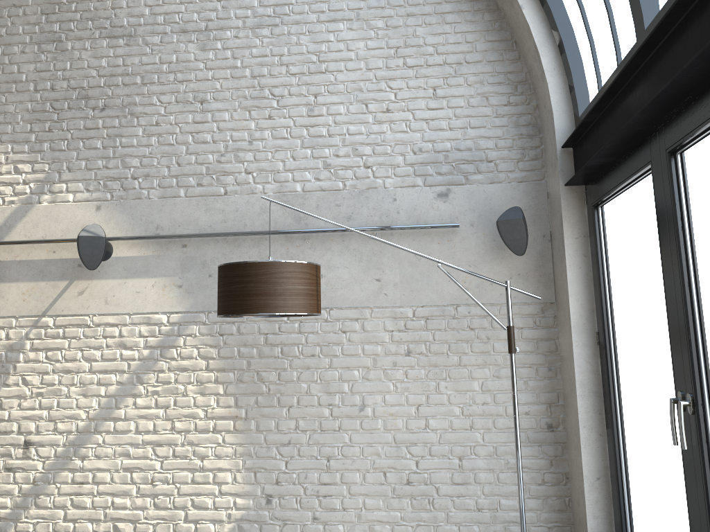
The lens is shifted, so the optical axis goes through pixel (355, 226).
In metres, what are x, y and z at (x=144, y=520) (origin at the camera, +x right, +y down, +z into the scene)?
(-1.34, 1.88, 3.91)

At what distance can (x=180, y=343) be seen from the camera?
4.07m

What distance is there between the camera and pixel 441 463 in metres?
3.78

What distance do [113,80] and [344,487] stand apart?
3.23m

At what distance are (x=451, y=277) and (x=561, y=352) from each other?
0.91 metres

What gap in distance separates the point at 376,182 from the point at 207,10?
5.89 feet

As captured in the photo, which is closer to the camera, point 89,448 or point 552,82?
point 552,82

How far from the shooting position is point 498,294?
3.91 m

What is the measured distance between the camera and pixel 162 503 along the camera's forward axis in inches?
154

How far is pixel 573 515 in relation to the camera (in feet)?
12.0

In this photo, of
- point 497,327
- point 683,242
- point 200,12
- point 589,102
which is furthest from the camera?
point 200,12

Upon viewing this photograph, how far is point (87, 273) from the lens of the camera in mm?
4217

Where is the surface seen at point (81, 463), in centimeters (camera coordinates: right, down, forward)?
(-179, 155, 401)

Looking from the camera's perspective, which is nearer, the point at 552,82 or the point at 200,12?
the point at 552,82

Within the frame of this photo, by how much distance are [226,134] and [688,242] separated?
2.99 m

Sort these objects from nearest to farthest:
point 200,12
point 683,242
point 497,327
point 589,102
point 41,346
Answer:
point 683,242 < point 589,102 < point 497,327 < point 41,346 < point 200,12

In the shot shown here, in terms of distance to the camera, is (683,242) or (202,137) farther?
(202,137)

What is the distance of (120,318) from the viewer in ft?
13.6

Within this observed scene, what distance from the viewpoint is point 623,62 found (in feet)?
9.27

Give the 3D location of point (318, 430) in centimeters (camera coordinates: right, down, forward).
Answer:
(-23, 130, 389)

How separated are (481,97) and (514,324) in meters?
1.53

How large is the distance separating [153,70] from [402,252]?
2224 millimetres

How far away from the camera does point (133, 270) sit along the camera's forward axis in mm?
4186
